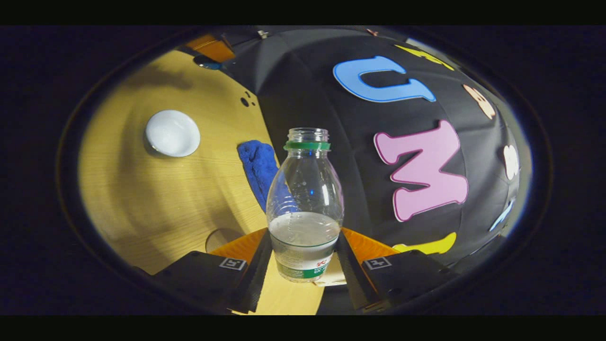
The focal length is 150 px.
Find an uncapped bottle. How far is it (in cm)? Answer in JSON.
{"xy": [305, 208], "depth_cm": 9.9}
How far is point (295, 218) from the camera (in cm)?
9.9
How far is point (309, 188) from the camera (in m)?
0.099
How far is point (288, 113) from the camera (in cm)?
47.9
